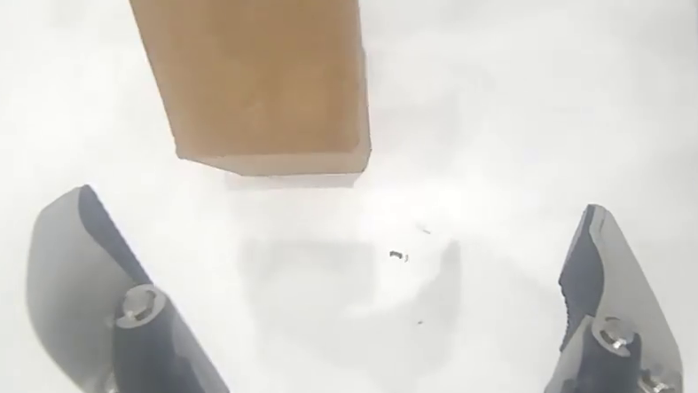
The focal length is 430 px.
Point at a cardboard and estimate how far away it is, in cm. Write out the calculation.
Pixel: (248, 20)
Opposite edges: (147, 56), (360, 40)
Size in pixels = √((360 - 147)² + (56 - 40)²) = 214 px
Physical size ≈ 8.6 cm
Depth = focal length × physical size / size in pixels = 430 × 8.6 / 214 = 17.3 cm
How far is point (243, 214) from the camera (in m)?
0.267
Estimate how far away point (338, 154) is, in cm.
19.9
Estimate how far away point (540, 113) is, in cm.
27.3
